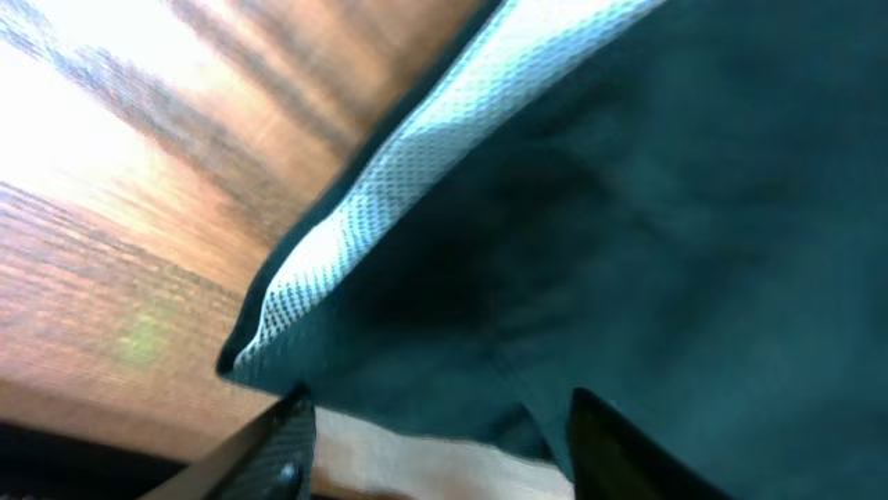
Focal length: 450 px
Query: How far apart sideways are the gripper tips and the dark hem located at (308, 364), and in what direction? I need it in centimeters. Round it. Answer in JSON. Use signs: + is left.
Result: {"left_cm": 4}
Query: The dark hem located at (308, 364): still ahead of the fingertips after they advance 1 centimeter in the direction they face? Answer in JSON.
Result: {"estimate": true}
